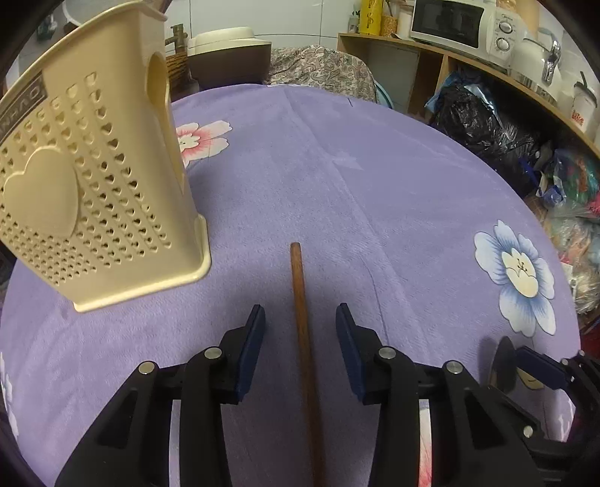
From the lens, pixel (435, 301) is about 5.3 inches away.
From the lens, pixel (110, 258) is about 3.8 inches away.
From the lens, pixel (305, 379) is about 4.1 inches away.
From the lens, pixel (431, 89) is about 26.9 inches away.
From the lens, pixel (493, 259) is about 6.1 inches away.
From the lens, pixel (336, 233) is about 6.5 inches away.
